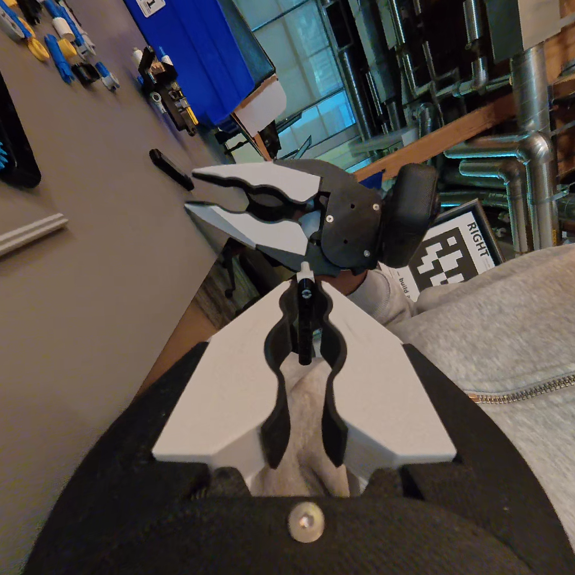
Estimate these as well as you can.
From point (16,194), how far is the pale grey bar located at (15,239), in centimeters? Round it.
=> 2 centimeters
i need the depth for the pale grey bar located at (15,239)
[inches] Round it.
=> 4 inches
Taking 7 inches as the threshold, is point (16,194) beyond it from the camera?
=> no
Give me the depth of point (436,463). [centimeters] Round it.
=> 6 centimeters
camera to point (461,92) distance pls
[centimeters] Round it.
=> 285 centimeters
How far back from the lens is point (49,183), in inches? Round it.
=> 5 inches
